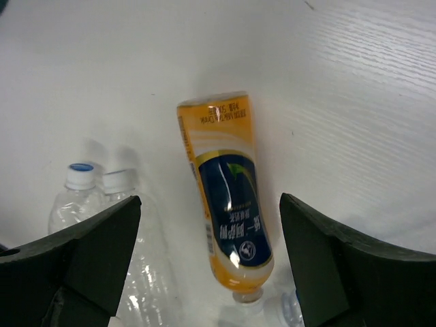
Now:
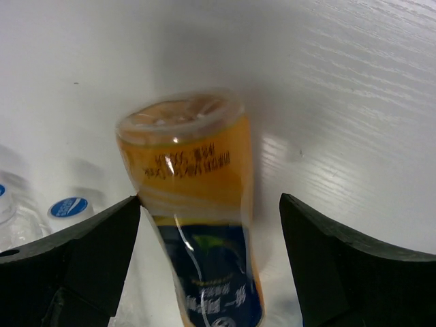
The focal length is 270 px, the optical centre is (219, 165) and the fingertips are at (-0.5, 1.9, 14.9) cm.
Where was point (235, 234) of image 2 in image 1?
[251, 168]
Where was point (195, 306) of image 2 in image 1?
[226, 233]
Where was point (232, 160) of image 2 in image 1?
[247, 116]
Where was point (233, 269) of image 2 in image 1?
[251, 196]
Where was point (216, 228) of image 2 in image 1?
[240, 158]
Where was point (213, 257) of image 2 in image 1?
[239, 183]
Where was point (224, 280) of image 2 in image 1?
[246, 205]
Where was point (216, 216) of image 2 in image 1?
[239, 149]
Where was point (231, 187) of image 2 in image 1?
[247, 130]
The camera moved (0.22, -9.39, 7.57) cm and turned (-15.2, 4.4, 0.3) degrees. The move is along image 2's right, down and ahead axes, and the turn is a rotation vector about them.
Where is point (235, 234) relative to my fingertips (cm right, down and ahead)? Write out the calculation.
Same point in image 1: (251, 168)
Lens distortion: small
With the camera's turn undone = (251, 168) rotated by (15.2, -4.4, -0.3) degrees = (231, 95)
Shift in y = 95 - 234 = -139 px
Pixels from centre = 95 - 165 = -70 px
Depth = (focal length · move down - pixels from centre · move ahead) / shift = (270 · (-9.39) - (-70) · 7.57) / (-139) = (-2535.3 - (-529.9)) / (-139) = -2005.4 / (-139) = 14.4 cm
Right of the camera = (x - centre x) · depth / focal length = (235 - 219) · 14.4 / 270 = 0.9 cm
Down from the camera = (y - centre y) · depth / focal length = (234 - 165) · 14.4 / 270 = 3.7 cm
From the fingertips = (right, down, depth) - fingertips = (0.9, 3.7, 14.4) - (-0.5, 1.9, 14.9) = (1.4, 1.8, -0.5) cm
Is that point where the fingertips would close? yes
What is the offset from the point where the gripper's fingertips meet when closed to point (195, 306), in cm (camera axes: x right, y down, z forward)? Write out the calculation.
Same point in image 1: (226, 233)
Lens distortion: small
With the camera's turn undone = (226, 233) rotated by (15.2, -4.4, -0.3) degrees = (205, 160)
Shift in y = 160 - 306 = -146 px
Pixels from centre = 160 - 165 = -5 px
Depth = (focal length · move down - pixels from centre · move ahead) / shift = (270 · (-9.39) - (-5) · 7.57) / (-146) = (-2535.3 - (-37.85)) / (-146) = -2497.45 / (-146) = 17.1 cm
Right of the camera = (x - centre x) · depth / focal length = (195 - 219) · 17.1 / 270 = -1.5 cm
Down from the camera = (y - centre y) · depth / focal length = (306 - 165) · 17.1 / 270 = 8.9 cm
From the fingertips = (right, down, depth) - fingertips = (-1.5, 8.9, 17.1) - (-0.5, 1.9, 14.9) = (-1.0, 7.0, 2.2) cm
Is that point where the fingertips would close? no
